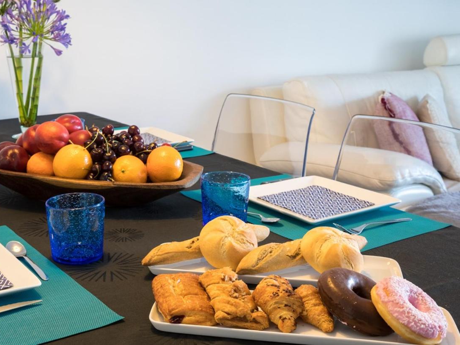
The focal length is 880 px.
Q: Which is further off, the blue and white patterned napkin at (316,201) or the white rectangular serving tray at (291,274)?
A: blue and white patterned napkin
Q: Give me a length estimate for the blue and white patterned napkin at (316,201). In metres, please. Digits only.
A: 0.22
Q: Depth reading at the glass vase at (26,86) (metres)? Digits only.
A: 2.17
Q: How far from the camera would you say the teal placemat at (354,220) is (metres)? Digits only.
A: 1.59
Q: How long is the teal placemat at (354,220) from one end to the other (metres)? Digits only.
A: 0.48
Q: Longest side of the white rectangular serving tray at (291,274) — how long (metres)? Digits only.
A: 0.38
